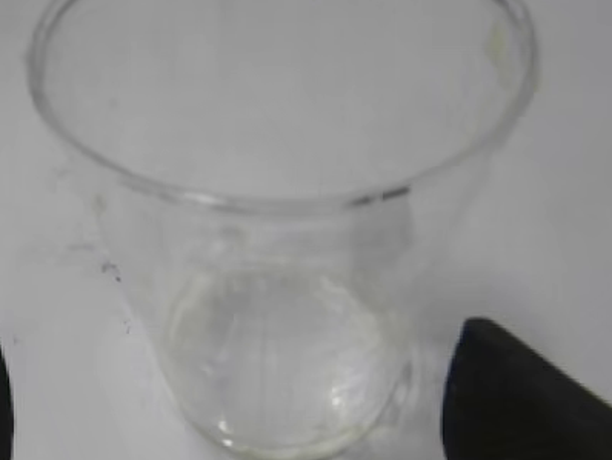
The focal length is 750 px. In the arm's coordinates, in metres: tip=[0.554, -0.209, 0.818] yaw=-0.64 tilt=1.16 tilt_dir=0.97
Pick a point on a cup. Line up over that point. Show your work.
Cup: pixel (282, 185)
Where the gripper would land: (231, 390)
Error right in the image ≈ 0.012 m
Error up in the image ≈ 0.089 m
Image right, in the arm's axes = (cos(yaw), sin(yaw)) = (cos(-0.64), sin(-0.64)) = (0.802, -0.597)
Image up, in the arm's axes = (-sin(yaw), cos(yaw)) = (0.597, 0.802)
Move = error right × image right + error up × image up = 0.012 × (0.802, -0.597) + 0.089 × (0.597, 0.802) = (0.063, 0.064) m
Goal = tip + move = (0.554, -0.209) + (0.063, 0.064) = (0.617, -0.145) m
Length of the move = √(0.063² + 0.064²) = 0.090 m
Lined up to begin with (within 0.02 m)? 0.090 ≥ 0.02, so no
